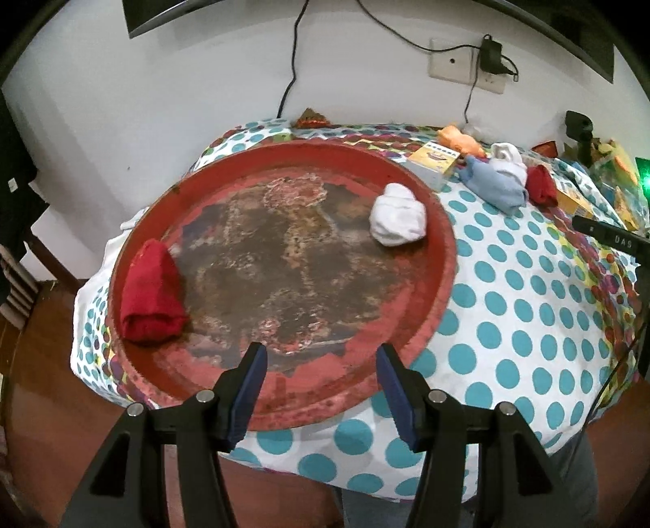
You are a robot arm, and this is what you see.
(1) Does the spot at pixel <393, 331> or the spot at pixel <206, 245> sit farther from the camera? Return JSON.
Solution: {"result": "spot at pixel <206, 245>"}
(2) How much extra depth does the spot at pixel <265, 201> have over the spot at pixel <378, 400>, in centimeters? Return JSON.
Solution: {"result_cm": 13.1}
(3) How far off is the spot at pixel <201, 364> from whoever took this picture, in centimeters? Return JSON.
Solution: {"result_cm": 16.8}
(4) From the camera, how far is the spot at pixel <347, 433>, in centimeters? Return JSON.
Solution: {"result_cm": 13.5}
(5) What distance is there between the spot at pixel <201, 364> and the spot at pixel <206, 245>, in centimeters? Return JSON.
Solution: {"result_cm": 12.9}
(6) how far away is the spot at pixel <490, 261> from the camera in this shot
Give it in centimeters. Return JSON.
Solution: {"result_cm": 20.3}
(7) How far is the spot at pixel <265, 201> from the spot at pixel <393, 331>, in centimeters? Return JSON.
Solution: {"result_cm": 20.3}
